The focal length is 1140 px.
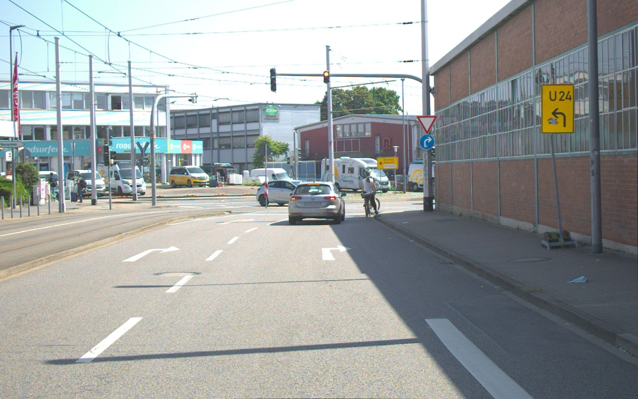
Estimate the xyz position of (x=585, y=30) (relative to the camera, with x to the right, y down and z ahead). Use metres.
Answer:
(5.16, -3.15, 21.87)

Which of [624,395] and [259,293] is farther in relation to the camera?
[259,293]

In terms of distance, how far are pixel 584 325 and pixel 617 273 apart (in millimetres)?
4365

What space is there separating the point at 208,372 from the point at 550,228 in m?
17.4

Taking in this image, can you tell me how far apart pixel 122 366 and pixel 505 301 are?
640 cm

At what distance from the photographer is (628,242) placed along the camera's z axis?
1923 centimetres

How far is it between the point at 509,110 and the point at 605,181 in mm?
11778

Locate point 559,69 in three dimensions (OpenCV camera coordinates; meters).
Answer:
(5.18, -2.67, 24.37)

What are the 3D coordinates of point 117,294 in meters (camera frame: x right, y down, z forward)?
(-2.70, 1.33, 15.41)

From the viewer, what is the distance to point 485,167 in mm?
35216

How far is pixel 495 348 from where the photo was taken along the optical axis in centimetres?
1047

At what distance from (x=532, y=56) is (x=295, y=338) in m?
17.5

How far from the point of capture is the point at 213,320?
12569mm

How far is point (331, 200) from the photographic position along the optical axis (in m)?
38.7

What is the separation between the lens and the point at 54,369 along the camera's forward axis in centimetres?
912

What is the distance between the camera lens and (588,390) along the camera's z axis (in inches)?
326

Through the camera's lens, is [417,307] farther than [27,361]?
Yes

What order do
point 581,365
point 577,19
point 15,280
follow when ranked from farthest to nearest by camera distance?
point 577,19
point 15,280
point 581,365

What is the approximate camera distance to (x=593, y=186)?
21.5 metres

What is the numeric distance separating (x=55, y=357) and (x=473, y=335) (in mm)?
3995

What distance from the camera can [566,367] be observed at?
9.34m

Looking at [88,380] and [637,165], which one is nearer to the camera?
[88,380]

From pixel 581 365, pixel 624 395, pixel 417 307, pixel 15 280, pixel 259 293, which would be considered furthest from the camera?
pixel 15 280
